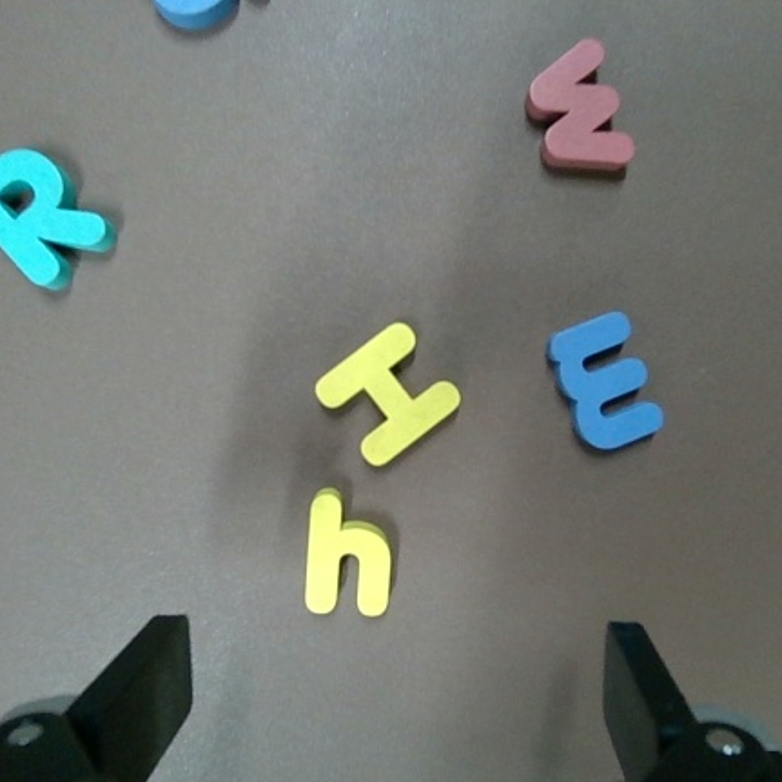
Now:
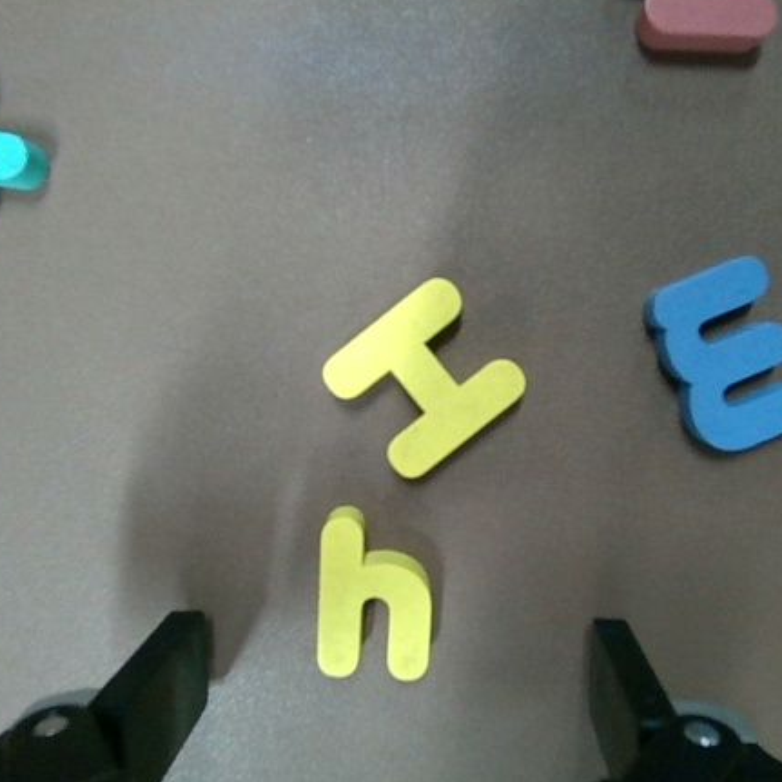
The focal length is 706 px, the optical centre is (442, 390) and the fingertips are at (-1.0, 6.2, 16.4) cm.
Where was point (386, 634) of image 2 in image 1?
[357, 582]
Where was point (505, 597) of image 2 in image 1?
[445, 556]
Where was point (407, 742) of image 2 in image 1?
[371, 666]
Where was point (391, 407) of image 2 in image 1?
[363, 414]
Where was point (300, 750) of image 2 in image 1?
[288, 673]
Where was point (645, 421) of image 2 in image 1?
[546, 428]
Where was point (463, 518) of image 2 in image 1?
[415, 496]
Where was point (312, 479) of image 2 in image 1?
[305, 467]
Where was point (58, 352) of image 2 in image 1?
[117, 371]
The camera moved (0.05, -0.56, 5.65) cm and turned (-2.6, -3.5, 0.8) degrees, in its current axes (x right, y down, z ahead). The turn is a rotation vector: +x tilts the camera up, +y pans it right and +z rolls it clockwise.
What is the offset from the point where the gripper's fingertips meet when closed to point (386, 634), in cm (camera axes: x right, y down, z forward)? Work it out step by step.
In image 1: (357, 582)
Lens distortion: small
With the camera's turn undone = (357, 582) rotated by (2.6, 3.5, -0.8) degrees = (404, 548)
Disparity in y = 548 − 634 = -86 px
Pixels from centre = 548 − 390 = 158 px
Depth = (focal length × move down − pixels from centre × move ahead) / disparity = (706 × (-0.56) − 158 × 5.65) / (-86) = (-395.36 − 892.7) / (-86) = -1288.06 / (-86) = 15.0 cm
Right of the camera = (x − centre x) × depth / focal length = (386 − 442) × 15.0 / 706 = -1.2 cm
Down from the camera = (y − centre y) × depth / focal length = (634 − 390) × 15.0 / 706 = 5.2 cm
From the fingertips = (right, down, depth) − fingertips = (-1.2, 5.2, 15.0) − (-1.0, 6.2, 16.4) = (-0.2, -1.0, -1.4) cm
Is that point where the fingertips would close? maybe
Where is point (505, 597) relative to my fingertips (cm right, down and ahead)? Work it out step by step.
In image 1: (445, 556)
Lens distortion: small
With the camera's turn undone = (445, 556) rotated by (2.6, 3.5, -0.8) degrees = (490, 522)
Disparity in y = 522 − 597 = -75 px
Pixels from centre = 522 − 390 = 132 px
Depth = (focal length × move down − pixels from centre × move ahead) / disparity = (706 × (-0.56) − 132 × 5.65) / (-75) = (-395.36 − 745.8) / (-75) = -1141.16 / (-75) = 15.2 cm
Right of the camera = (x − centre x) × depth / focal length = (505 − 442) × 15.2 / 706 = 1.4 cm
Down from the camera = (y − centre y) × depth / focal length = (597 − 390) × 15.2 / 706 = 4.5 cm
From the fingertips = (right, down, depth) − fingertips = (1.4, 4.5, 15.2) − (-1.0, 6.2, 16.4) = (2.4, -1.7, -1.2) cm
Is that point where the fingertips would close? maybe
